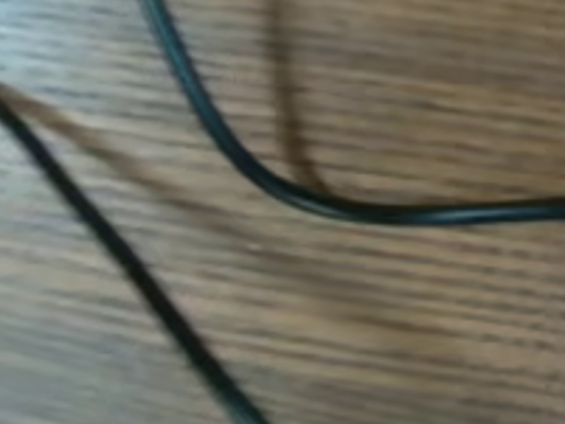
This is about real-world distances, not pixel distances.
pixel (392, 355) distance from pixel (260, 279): 2.5 centimeters
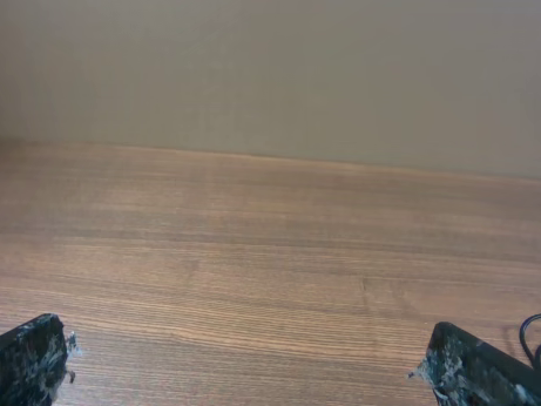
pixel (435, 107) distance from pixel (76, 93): 55.6 centimeters
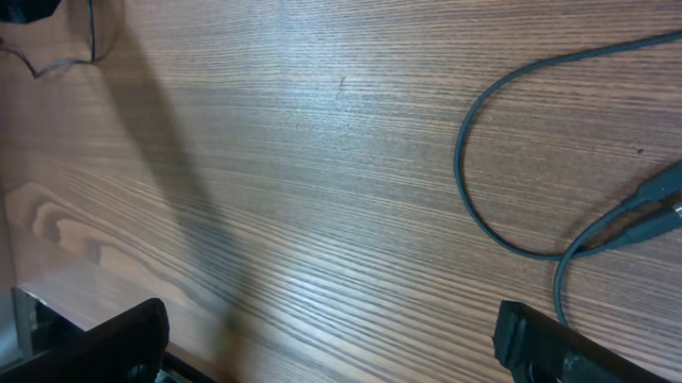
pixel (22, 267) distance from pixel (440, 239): 81.7 centimeters
